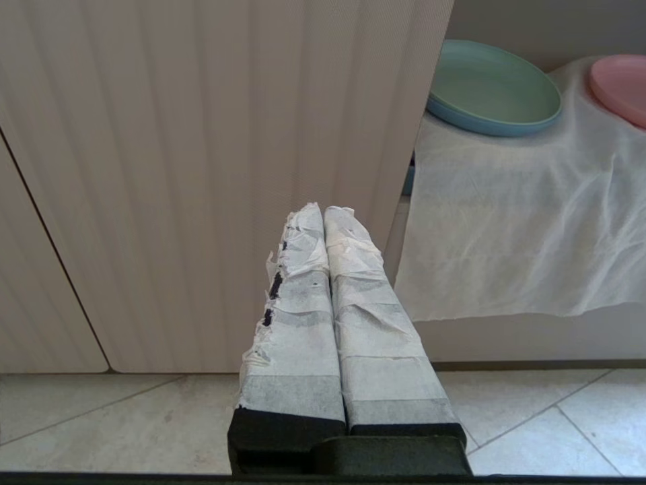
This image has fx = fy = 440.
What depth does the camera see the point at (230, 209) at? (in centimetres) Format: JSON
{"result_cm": 49.3}

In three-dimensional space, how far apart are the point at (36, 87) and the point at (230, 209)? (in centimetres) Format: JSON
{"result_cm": 21.9}

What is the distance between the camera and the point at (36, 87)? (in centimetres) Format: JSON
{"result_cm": 37.4}

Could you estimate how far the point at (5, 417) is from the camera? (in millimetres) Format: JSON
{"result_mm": 691}

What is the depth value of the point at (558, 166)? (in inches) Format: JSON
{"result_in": 21.3}

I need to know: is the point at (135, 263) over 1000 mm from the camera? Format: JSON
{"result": false}

